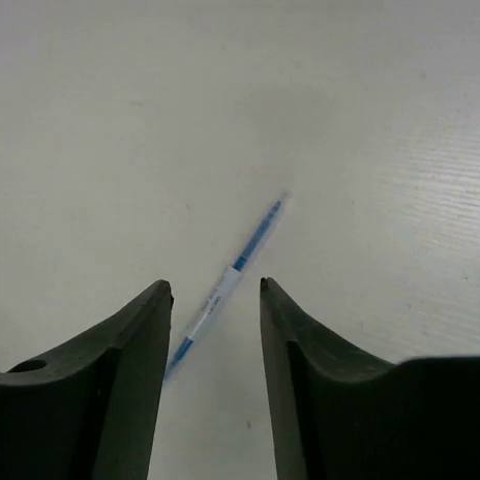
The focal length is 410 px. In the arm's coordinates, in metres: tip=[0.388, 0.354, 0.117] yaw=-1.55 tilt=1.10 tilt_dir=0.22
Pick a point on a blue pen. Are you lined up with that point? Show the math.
Blue pen: pixel (233, 273)
Spot straight below the gripper: (275, 295)
Gap right in the image ≈ -0.024 m
Gap up in the image ≈ 0.012 m
Image right, in the arm's axes = (cos(yaw), sin(yaw)) = (cos(-1.55), sin(-1.55)) = (0.021, -1.000)
Image up, in the arm's axes = (-sin(yaw), cos(yaw)) = (1.000, 0.021)
Move = gap right * image right + gap up * image up = -0.024 * (0.021, -1.000) + 0.012 * (1.000, 0.021) = (0.011, 0.024) m
Target = tip + move = (0.388, 0.354) + (0.011, 0.024) = (0.399, 0.378) m
Length of the move = sqrt(0.011^2 + 0.024^2) = 0.026 m
Lined up (within 0.02 m)? 0.026 >= 0.02, so no
